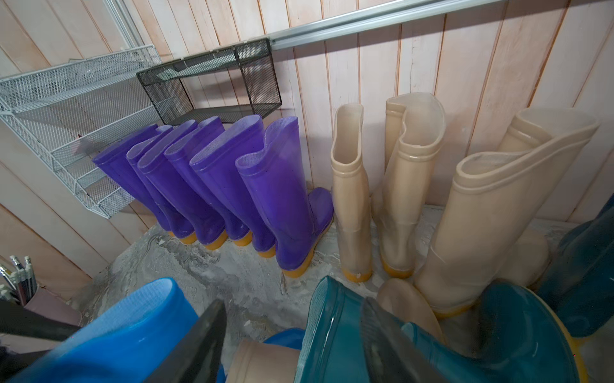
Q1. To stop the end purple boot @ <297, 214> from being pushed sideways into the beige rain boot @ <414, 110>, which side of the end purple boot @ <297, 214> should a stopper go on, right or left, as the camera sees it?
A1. right

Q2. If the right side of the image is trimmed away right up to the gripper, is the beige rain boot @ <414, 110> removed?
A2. yes

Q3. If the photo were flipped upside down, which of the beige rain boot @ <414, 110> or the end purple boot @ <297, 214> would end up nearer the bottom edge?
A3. the beige rain boot

